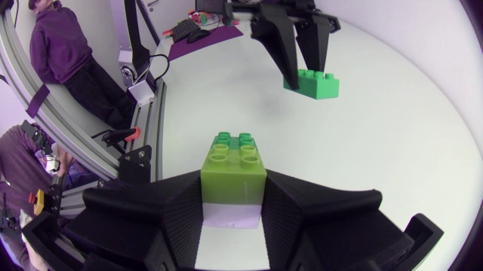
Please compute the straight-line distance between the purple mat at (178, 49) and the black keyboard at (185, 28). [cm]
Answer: 30 centimeters
